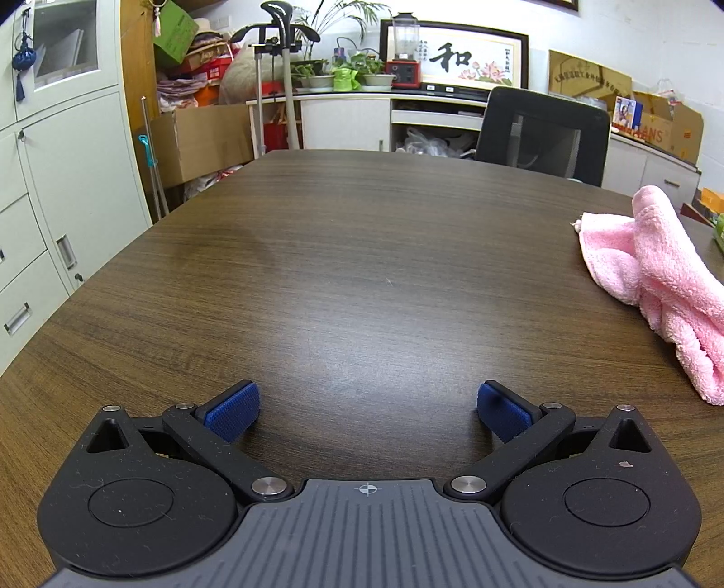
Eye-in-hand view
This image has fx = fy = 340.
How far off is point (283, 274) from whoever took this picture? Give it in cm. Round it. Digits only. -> 24
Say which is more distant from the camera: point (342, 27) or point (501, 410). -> point (342, 27)
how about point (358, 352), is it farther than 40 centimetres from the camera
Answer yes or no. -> no
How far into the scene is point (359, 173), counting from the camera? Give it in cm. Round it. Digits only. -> 42
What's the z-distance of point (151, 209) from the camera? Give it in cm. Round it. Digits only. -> 109
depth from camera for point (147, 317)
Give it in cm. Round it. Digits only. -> 20
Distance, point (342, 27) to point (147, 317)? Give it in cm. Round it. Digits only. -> 195
